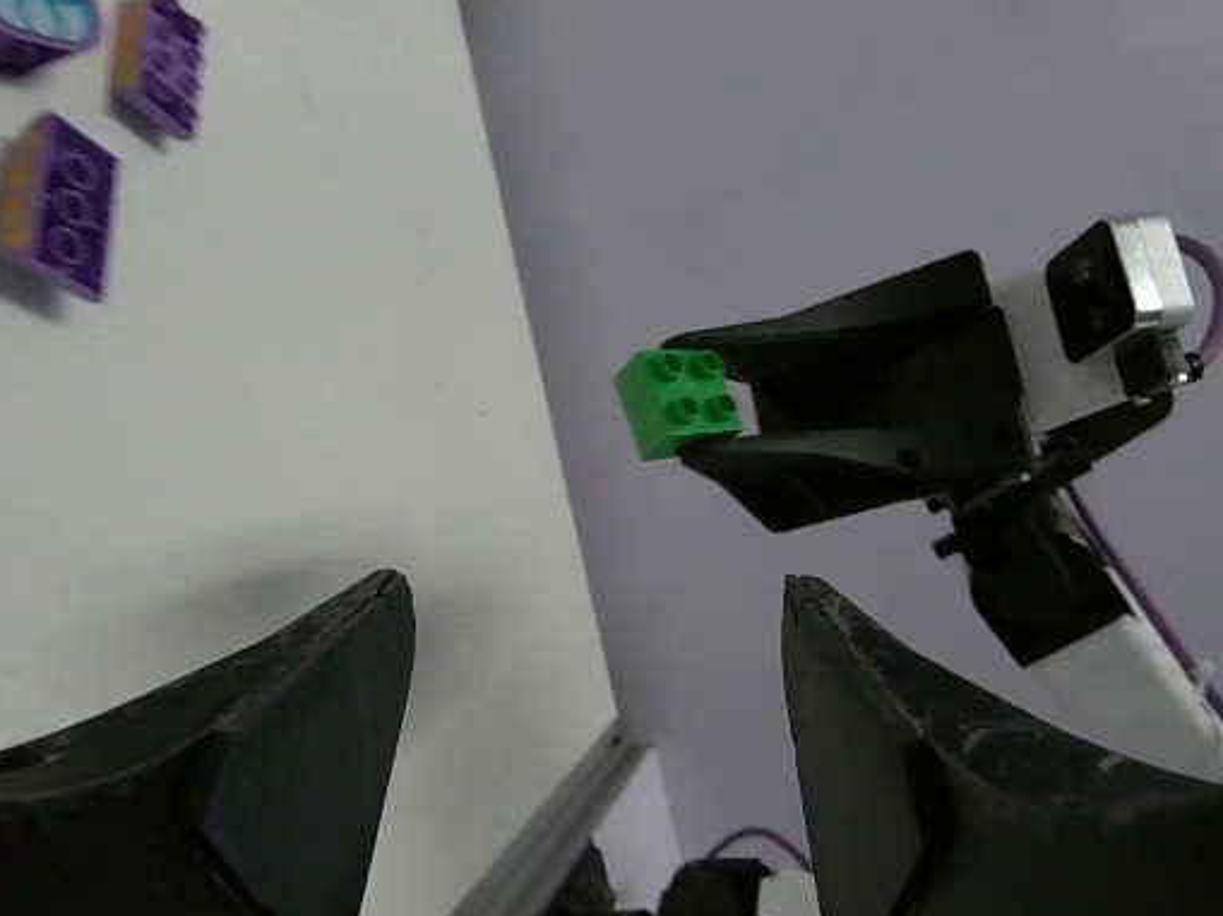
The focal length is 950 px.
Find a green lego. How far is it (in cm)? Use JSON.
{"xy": [676, 395], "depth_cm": 30.9}
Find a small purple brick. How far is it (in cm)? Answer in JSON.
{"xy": [61, 176], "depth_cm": 33.9}
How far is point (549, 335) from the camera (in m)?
0.873
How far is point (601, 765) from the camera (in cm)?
79.2
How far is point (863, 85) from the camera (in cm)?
77.8
